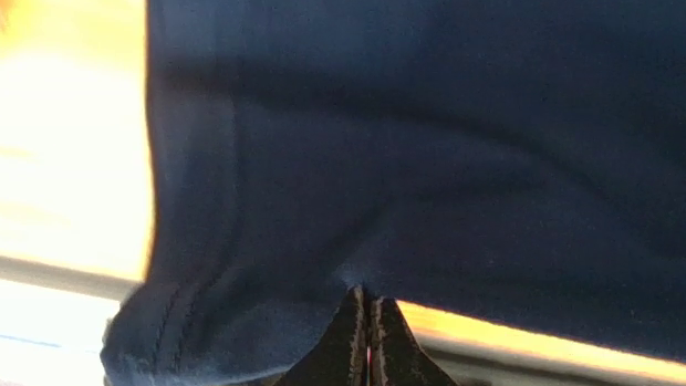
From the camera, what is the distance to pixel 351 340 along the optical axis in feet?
0.36

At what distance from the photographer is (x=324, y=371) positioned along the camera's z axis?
98 millimetres

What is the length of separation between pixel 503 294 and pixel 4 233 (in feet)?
0.68

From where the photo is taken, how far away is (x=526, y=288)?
9.39 inches

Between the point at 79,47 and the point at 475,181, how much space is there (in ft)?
0.40

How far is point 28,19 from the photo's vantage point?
200mm

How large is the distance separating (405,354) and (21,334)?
0.34 metres

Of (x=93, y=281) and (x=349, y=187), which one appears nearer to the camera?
(x=349, y=187)

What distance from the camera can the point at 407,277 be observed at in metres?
0.24

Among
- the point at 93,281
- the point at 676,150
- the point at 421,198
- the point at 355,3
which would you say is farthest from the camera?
the point at 93,281

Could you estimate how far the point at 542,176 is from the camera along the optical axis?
0.21 meters

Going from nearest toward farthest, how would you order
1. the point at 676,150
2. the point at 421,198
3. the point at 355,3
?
1. the point at 355,3
2. the point at 676,150
3. the point at 421,198

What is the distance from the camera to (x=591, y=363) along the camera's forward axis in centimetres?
33.3

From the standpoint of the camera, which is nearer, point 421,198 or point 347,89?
point 347,89

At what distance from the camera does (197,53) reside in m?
0.20

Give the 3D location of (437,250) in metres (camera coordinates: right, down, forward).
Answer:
(0.031, 0.019, 0.236)

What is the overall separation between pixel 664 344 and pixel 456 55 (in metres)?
0.13

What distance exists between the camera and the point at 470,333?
0.33m

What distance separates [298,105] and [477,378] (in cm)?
20.7

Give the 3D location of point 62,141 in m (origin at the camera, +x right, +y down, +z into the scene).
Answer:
(-0.094, -0.017, 0.244)

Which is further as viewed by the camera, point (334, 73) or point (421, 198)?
point (421, 198)

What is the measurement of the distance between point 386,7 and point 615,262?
0.386 feet

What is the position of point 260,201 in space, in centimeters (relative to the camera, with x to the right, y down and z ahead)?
(-2.7, 0.3, 23.7)
